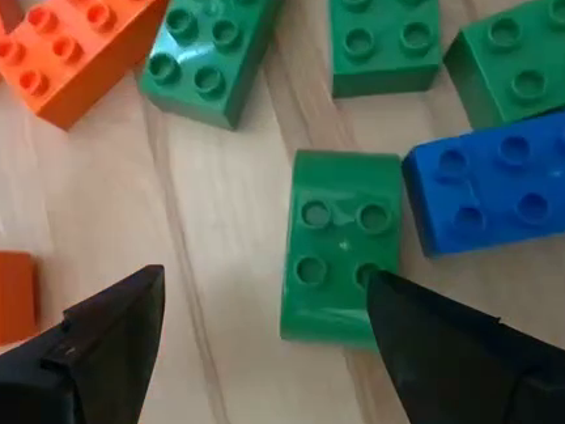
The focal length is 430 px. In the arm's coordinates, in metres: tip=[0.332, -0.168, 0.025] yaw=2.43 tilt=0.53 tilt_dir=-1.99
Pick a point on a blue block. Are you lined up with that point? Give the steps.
Blue block: at (540, 177)
Where the gripper would land: (276, 293)
Gap right in the image ≈ 0.072 m
Gap up in the image ≈ 0.031 m
Image right, in the arm's axes = (cos(yaw), sin(yaw)) = (cos(2.43), sin(2.43)) = (-0.757, 0.653)
Image up, in the arm's axes = (-sin(yaw), cos(yaw)) = (-0.653, -0.757)
Move = gap right × image right + gap up × image up = 0.072 × (-0.757, 0.653) + 0.031 × (-0.653, -0.757) = (-0.075, 0.024) m
Target = tip + move = (0.332, -0.168) + (-0.075, 0.024) = (0.257, -0.144) m
Distance to move = √((-0.075)² + 0.024²) = 0.079 m
Lined up (within 0.02 m)? 0.079 ≥ 0.02, so no
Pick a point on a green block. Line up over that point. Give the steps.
Green block: at (343, 237)
Where the gripper would land: (276, 293)
Gap right in the image ≈ 0.020 m
Gap up in the image ≈ 0.016 m
Image right, in the arm's axes = (cos(yaw), sin(yaw)) = (cos(2.43), sin(2.43)) = (-0.757, 0.653)
Image up, in the arm's axes = (-sin(yaw), cos(yaw)) = (-0.653, -0.757)
Move = gap right × image right + gap up × image up = 0.020 × (-0.757, 0.653) + 0.016 × (-0.653, -0.757) = (-0.026, 0.001) m
Target = tip + move = (0.332, -0.168) + (-0.026, 0.001) = (0.306, -0.167) m
Distance to move = √((-0.026)² + 0.001²) = 0.026 m
Already lined up (within 0.02 m)? 0.026 ≥ 0.02, so no
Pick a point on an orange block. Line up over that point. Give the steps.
Orange block: at (81, 39)
Where the gripper would land: (276, 293)
Gap right in the image ≈ -0.067 m
Gap up in the image ≈ 0.088 m
Image right, in the arm's axes = (cos(yaw), sin(yaw)) = (cos(2.43), sin(2.43)) = (-0.757, 0.653)
Image up, in the arm's axes = (-sin(yaw), cos(yaw)) = (-0.653, -0.757)
Move = gap right × image right + gap up × image up = -0.067 × (-0.757, 0.653) + 0.088 × (-0.653, -0.757) = (-0.007, -0.110) m
Target = tip + move = (0.332, -0.168) + (-0.007, -0.110) = (0.325, -0.278) m
Distance to move = √((-0.007)² + (-0.110)²) = 0.110 m
Already lined up (within 0.02 m)? 0.110 ≥ 0.02, so no
